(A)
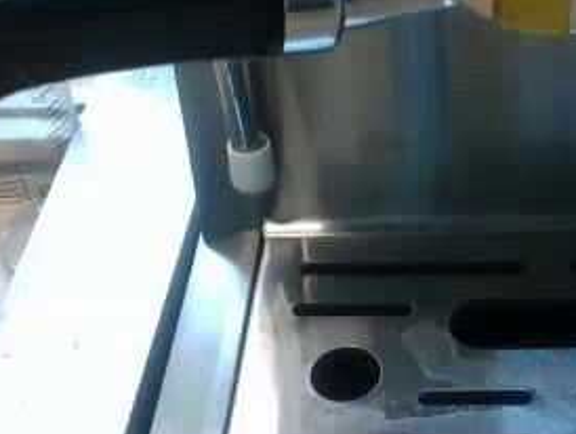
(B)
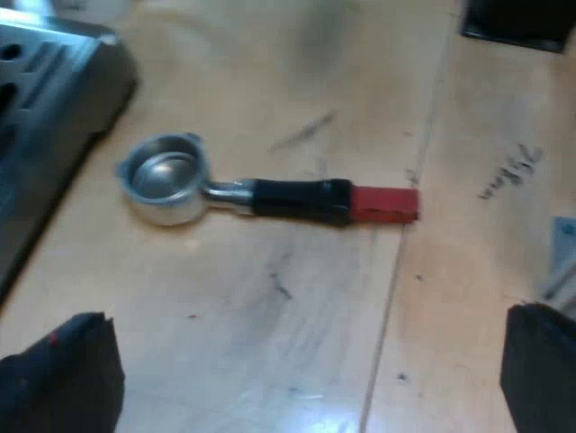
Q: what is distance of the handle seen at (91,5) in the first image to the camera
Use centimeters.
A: That's 23.7 centimeters.
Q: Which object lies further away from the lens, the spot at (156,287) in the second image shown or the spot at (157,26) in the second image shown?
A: That's the spot at (157,26) in the second image shown.
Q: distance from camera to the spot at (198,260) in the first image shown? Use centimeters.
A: I'd estimate 39.5 centimeters.
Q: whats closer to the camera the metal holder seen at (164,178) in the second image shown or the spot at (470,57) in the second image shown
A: It looks like the metal holder seen at (164,178) in the second image shown is nearer.
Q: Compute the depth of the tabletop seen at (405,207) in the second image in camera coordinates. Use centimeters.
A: Its depth is about 37.1 centimeters.
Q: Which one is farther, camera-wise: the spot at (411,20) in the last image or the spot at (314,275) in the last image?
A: The spot at (411,20) in the last image is farther.
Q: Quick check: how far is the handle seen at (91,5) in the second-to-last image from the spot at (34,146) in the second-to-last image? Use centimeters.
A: roughly 21.4 centimeters
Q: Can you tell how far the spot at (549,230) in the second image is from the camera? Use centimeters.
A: Somewhere near 38.9 centimeters.
